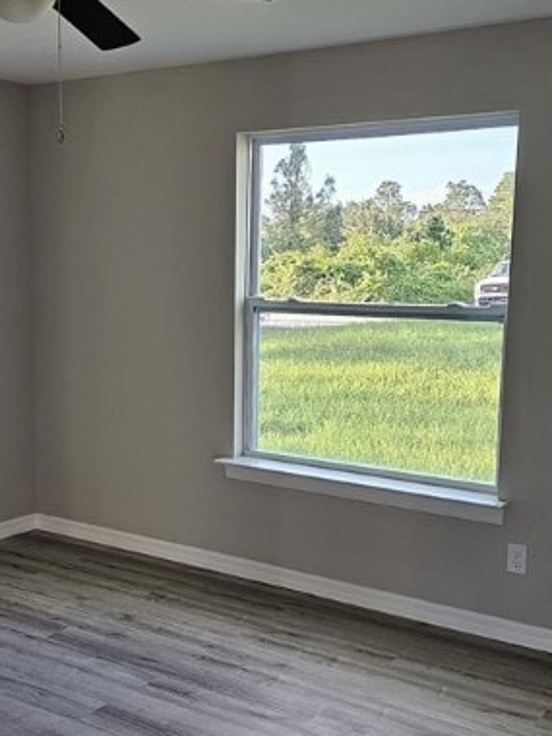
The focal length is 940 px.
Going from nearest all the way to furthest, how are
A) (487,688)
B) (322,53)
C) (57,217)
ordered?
(487,688), (322,53), (57,217)

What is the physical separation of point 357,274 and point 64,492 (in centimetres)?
210

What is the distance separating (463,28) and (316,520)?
2142mm

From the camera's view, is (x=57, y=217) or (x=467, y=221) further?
(x=57, y=217)

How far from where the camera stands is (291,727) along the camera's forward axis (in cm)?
305

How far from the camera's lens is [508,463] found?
3791mm

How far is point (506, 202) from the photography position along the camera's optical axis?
12.6ft

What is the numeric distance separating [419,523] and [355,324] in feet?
3.03

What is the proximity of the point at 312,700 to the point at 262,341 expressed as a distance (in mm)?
1815

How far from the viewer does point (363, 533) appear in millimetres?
4155

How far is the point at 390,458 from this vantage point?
419 centimetres

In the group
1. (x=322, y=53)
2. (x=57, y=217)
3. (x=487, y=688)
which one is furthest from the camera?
(x=57, y=217)

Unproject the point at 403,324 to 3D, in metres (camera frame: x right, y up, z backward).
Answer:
(0.55, 0.18, -4.10)

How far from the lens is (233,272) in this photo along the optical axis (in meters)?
4.44

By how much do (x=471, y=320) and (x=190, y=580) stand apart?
1.80m

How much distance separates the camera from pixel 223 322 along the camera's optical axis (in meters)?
4.49

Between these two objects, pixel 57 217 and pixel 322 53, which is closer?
pixel 322 53

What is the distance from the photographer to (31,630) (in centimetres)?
380

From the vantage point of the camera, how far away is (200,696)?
3249 millimetres

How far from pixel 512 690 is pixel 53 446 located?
112 inches

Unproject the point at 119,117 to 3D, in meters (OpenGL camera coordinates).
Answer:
(-0.79, 1.24, -4.70)

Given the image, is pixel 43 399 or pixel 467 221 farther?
pixel 43 399

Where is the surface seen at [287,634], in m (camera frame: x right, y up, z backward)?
(0.05, -1.10, -3.83)
